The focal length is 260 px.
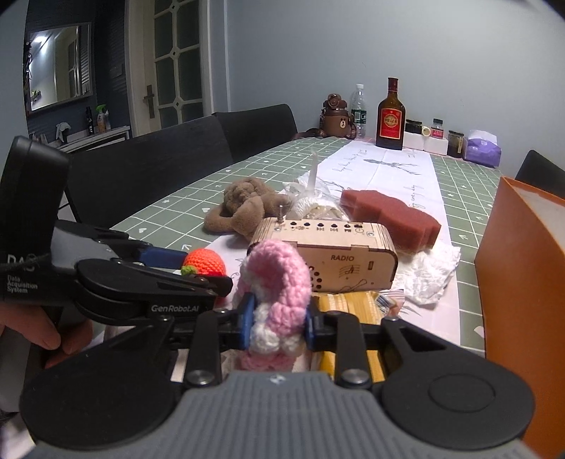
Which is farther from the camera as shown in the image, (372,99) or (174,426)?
(372,99)

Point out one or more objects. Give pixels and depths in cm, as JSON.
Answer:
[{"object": "pink-and-white crocheted flower", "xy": [274, 293], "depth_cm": 12.5}, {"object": "pale wooden radio box", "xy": [328, 258], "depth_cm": 19.1}]

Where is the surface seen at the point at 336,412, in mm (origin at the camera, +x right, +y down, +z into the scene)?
(11, 35, 44)

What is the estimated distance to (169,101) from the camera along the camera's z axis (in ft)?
4.945

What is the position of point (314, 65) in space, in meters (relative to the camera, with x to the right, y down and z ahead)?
(0.148, -0.730, 0.943)

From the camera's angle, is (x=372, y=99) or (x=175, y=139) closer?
(x=175, y=139)

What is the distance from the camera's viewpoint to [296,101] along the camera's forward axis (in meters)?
1.059

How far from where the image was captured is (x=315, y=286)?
0.205m

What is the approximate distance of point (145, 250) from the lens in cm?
20.9

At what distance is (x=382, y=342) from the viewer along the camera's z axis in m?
0.083

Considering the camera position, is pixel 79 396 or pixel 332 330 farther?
pixel 332 330

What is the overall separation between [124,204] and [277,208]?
304 mm

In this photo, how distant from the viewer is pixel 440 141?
0.797m

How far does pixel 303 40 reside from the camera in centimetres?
89.8

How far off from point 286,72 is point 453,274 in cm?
109.4

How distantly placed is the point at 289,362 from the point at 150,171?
0.487 meters

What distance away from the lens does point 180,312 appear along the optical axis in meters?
0.140

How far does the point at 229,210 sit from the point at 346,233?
21.0cm
